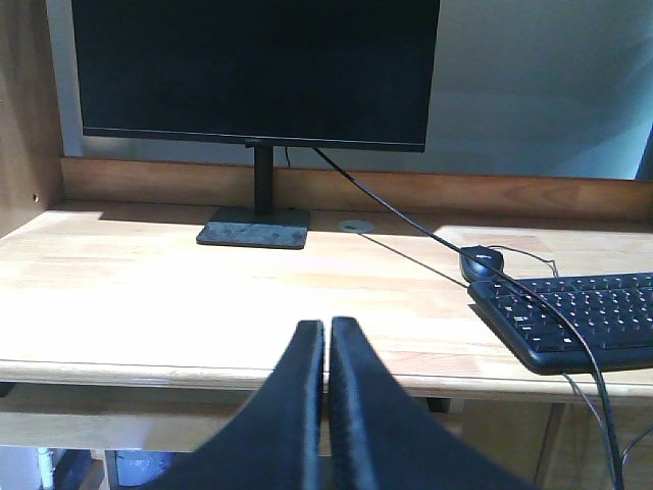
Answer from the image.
Prompt: Which is nearest the camera out of the spot at column 401, row 226 and the spot at column 265, row 44?
Response: The spot at column 265, row 44.

Prompt: depth from camera for the spot at column 47, row 235
Response: 0.796 m.

Prompt: Estimate the camera's range to the spot at column 121, row 53.
Response: 0.749 m.

Prompt: Could you estimate how far the spot at column 58, row 89 is from the camera?
Response: 0.919 m.

Prompt: What's the depth of the spot at column 127, row 401 in this frame?
Response: 0.533 m.

